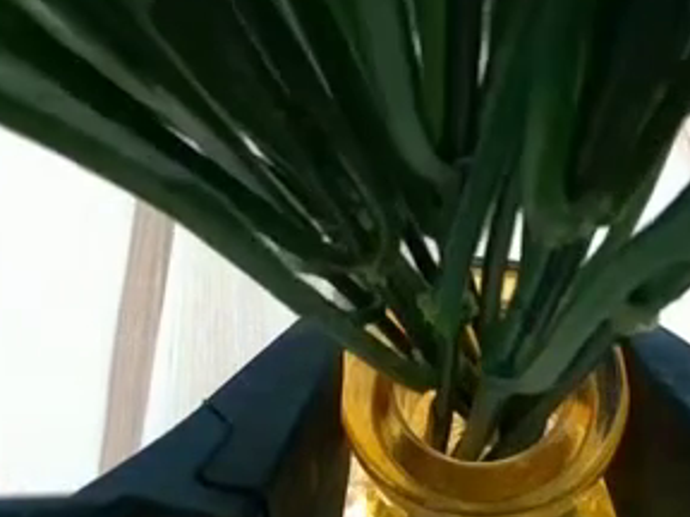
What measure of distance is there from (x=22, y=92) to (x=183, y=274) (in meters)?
0.19

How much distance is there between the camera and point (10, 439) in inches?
8.65

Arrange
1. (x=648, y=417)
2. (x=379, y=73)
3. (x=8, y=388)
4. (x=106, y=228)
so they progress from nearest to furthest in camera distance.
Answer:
(x=379, y=73)
(x=648, y=417)
(x=8, y=388)
(x=106, y=228)

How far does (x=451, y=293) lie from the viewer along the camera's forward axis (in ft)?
0.24

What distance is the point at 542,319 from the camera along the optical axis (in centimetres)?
7.3

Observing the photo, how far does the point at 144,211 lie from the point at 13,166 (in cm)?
5.5

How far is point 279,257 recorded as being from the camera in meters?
0.07

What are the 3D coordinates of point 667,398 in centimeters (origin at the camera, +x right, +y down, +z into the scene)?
(3.4, 1.5, 7.9)

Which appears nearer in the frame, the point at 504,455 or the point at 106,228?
the point at 504,455

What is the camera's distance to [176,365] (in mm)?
224

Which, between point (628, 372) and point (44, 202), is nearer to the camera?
point (628, 372)

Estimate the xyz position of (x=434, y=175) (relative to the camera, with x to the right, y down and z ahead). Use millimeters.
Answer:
(8, -7, 66)

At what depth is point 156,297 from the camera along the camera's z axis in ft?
0.78

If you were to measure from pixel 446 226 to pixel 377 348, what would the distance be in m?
0.02

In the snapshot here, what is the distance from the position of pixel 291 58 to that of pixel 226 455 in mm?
33

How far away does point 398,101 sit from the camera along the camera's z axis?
0.06 m

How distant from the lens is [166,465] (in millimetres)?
64

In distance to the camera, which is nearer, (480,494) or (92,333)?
(480,494)

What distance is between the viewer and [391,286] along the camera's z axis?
0.07 meters

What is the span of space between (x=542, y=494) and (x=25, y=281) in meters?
0.20

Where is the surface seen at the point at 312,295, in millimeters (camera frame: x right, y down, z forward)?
(-3, 3, 75)

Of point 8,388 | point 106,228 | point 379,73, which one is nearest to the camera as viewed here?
point 379,73
